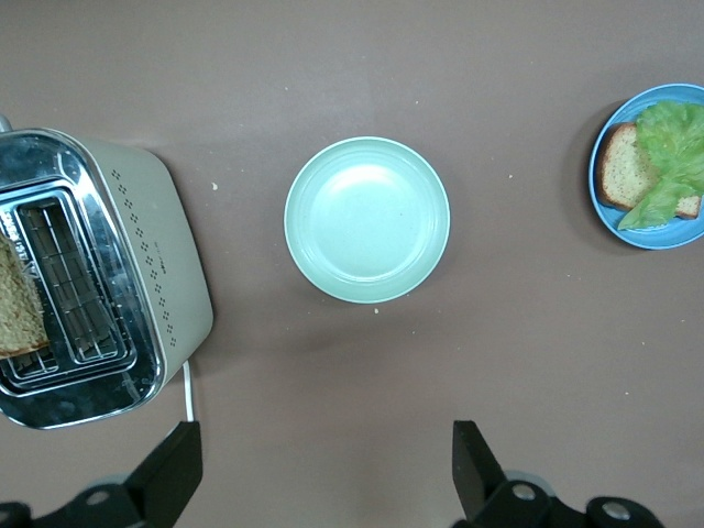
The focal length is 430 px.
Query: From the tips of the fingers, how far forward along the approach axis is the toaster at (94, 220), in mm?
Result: Something like 184 mm.
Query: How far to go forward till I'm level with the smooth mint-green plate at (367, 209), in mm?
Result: 372 mm in the pointing direction.
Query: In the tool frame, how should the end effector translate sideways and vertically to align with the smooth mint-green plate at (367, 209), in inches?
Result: You'd move 1.0 in right and 4.0 in up.
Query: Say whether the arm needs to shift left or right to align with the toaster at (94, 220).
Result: From what I can see, left.
